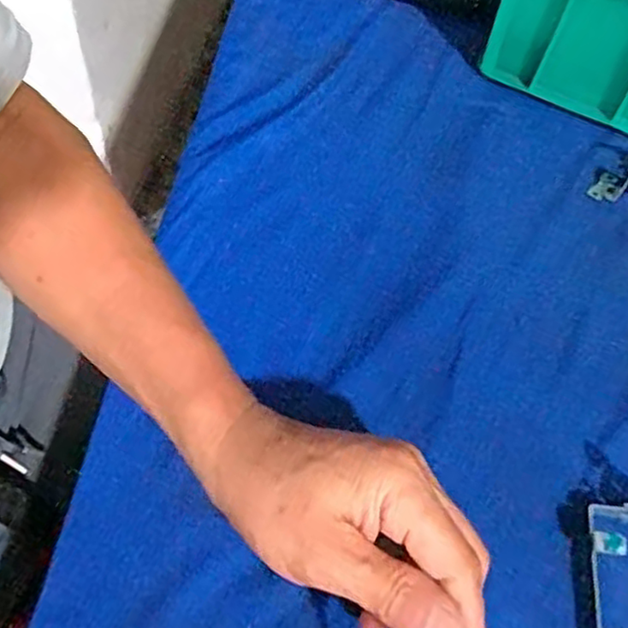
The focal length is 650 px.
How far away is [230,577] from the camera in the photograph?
1.112ft

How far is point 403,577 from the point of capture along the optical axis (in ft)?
0.916

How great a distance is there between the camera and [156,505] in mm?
352

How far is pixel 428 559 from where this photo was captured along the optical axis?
11.00 inches

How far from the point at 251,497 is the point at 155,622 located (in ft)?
0.301

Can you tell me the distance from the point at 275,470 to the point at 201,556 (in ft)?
0.280

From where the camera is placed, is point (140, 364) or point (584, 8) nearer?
point (140, 364)

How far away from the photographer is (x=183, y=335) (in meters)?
0.324

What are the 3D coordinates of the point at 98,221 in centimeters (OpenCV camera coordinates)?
(-11.1, -4.8, 32.8)

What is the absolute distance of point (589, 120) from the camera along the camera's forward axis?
0.518 meters

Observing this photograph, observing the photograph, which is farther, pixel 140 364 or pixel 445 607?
pixel 140 364

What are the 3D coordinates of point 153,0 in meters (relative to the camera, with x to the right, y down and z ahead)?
(-0.311, -0.607, 1.182)

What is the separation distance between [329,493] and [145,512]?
0.120 meters

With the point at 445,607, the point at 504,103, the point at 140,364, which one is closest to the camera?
the point at 445,607

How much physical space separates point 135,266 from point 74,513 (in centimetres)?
13.3

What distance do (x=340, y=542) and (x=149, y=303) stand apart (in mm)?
141

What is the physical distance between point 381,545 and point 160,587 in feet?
0.395

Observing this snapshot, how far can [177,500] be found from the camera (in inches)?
13.89

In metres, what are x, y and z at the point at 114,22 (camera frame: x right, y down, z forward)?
(-0.372, -0.541, 1.136)

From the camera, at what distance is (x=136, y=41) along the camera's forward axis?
48.07 inches

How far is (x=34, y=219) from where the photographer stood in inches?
12.79

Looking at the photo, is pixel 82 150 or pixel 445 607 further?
pixel 82 150

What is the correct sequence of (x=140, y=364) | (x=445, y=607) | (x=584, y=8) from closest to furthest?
(x=445, y=607) < (x=140, y=364) < (x=584, y=8)
